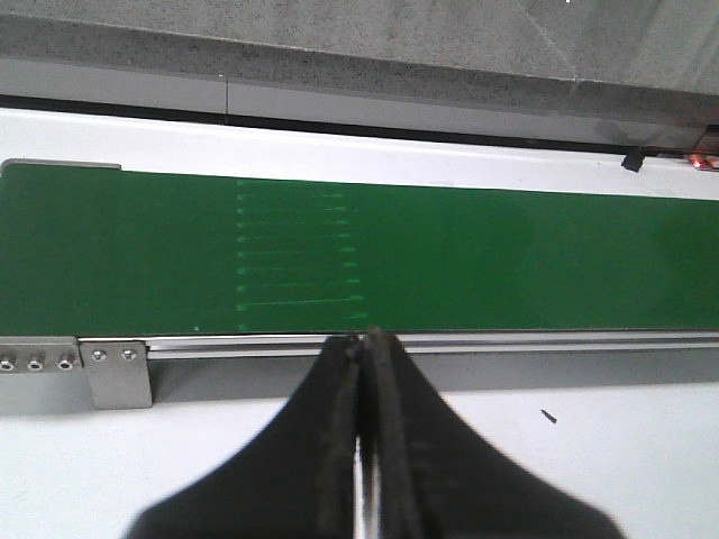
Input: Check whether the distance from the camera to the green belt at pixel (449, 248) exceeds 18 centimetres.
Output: Yes.
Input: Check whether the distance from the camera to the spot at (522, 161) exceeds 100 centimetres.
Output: No.
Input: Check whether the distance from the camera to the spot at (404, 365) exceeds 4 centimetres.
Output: Yes.
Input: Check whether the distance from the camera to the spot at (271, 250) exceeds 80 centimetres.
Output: No.
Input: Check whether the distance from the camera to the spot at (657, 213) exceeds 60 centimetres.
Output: No.
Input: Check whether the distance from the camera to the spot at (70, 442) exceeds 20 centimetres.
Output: Yes.
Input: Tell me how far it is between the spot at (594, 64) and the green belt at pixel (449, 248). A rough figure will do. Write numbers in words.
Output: Thirty-eight centimetres.
